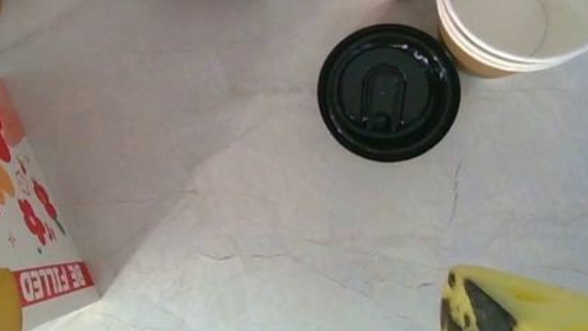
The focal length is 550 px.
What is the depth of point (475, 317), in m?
0.081
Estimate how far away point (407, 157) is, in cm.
35.4
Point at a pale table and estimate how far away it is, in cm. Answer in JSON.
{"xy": [241, 269], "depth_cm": 40.0}
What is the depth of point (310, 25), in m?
0.418
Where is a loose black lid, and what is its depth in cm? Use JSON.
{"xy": [389, 93], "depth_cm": 36.8}
